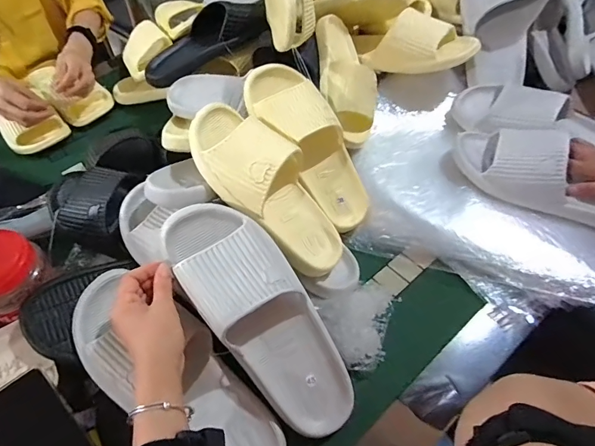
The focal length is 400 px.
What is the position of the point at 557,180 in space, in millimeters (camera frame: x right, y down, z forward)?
(342, -56, 561)

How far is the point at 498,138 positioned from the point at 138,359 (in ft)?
1.873

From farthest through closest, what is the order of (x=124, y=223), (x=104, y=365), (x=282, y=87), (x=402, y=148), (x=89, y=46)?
(x=89, y=46) → (x=402, y=148) → (x=282, y=87) → (x=124, y=223) → (x=104, y=365)

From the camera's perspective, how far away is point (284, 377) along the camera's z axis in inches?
16.91

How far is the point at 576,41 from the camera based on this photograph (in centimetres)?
75.9

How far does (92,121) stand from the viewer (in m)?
0.767

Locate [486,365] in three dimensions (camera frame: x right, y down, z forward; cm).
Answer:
(22.3, 17.1, 49.3)

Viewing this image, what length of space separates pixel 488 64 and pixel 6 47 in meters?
0.972

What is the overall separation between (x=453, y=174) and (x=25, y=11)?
0.956m

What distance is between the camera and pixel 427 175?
2.059ft

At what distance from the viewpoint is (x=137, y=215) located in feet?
1.618

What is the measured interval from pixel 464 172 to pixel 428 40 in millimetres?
243

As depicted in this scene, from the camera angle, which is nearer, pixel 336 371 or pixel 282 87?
pixel 336 371

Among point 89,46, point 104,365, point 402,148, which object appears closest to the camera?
point 104,365

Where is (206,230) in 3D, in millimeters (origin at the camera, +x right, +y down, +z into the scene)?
(-105, 9, 444)

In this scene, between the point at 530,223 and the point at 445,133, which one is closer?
the point at 530,223

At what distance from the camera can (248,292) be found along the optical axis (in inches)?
15.61

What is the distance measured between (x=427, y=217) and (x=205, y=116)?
338mm

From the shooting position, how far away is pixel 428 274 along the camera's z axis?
1.853 feet

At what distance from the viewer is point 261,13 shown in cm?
72.0

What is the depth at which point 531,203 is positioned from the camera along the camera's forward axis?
0.579m

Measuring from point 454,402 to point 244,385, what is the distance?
0.246 m

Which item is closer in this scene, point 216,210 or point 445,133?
point 216,210
